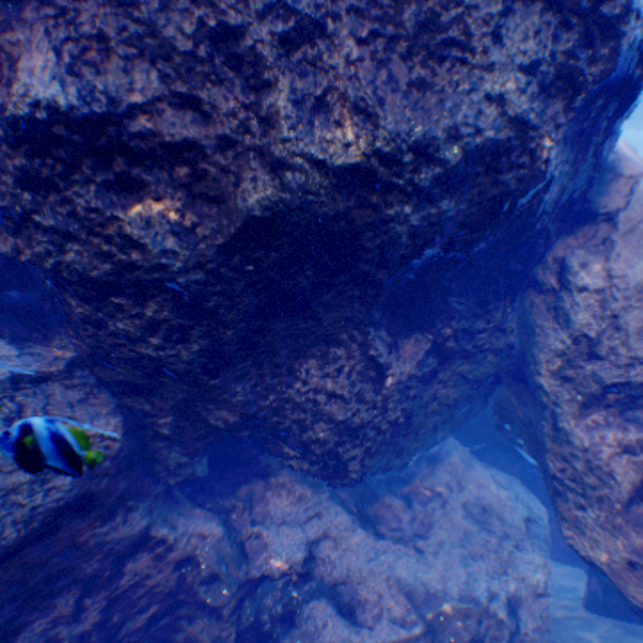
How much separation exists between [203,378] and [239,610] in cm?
293

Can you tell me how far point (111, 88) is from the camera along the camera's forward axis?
3.15 meters

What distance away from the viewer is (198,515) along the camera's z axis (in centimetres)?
573

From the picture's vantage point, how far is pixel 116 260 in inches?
139

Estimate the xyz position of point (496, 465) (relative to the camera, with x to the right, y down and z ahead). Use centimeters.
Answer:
(284, 236, 930)

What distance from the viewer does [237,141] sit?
342 cm

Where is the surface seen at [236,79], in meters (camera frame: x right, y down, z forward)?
(-0.50, -1.41, 3.35)

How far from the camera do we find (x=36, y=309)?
4.80 metres

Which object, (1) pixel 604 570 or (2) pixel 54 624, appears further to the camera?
(1) pixel 604 570

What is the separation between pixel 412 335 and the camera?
5.44m

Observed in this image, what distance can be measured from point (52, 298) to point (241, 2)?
262cm

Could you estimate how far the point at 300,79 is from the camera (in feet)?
11.0

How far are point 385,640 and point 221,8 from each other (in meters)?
5.70

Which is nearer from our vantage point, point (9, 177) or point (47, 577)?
point (9, 177)

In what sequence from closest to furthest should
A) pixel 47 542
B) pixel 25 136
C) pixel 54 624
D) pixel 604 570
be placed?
pixel 25 136, pixel 47 542, pixel 54 624, pixel 604 570

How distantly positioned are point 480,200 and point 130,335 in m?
2.64

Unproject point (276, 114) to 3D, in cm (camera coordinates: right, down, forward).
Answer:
(-27, -121, 338)

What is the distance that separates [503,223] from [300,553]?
3.99 meters

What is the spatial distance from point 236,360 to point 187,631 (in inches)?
121

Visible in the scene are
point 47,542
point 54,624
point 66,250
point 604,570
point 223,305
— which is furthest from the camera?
point 604,570

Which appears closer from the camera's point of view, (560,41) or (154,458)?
(560,41)

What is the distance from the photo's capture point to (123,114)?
317 centimetres

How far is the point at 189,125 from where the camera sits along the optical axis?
3.33m
